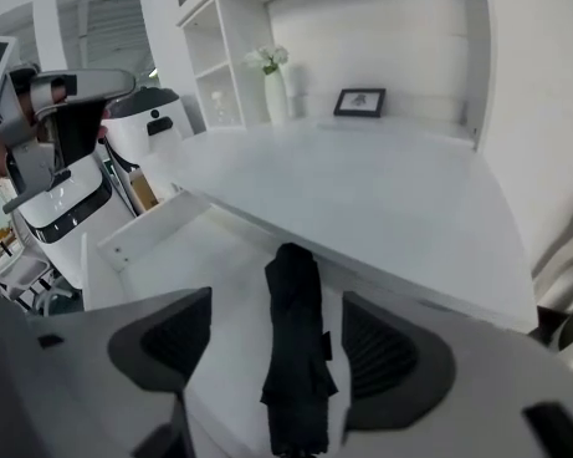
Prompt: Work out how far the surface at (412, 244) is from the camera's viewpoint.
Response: Roughly 6.2 in.

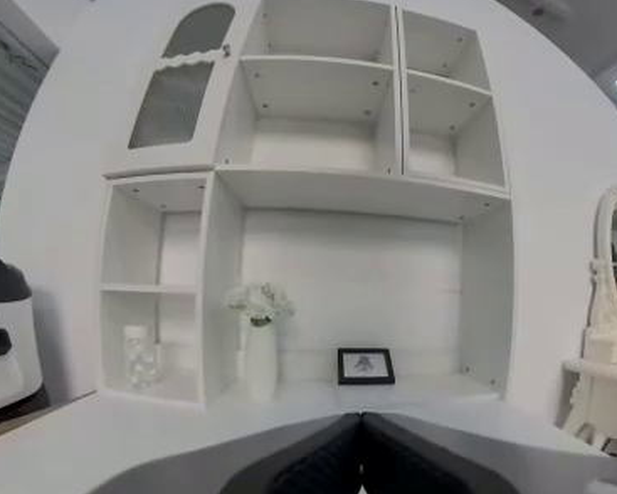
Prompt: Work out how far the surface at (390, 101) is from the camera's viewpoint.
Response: Roughly 23.4 in.

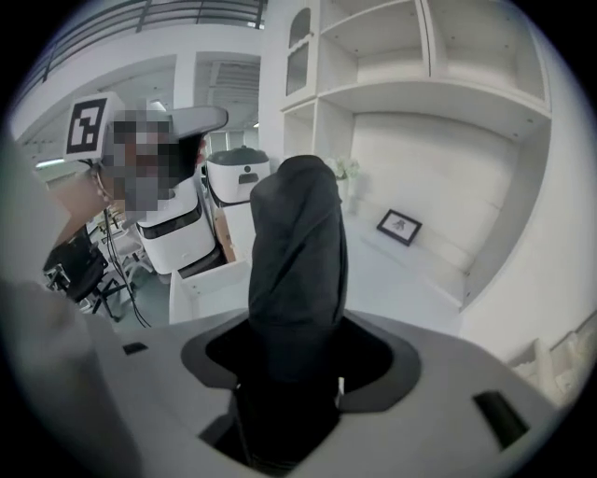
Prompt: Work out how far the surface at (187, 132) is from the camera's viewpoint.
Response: Roughly 4.1 in.

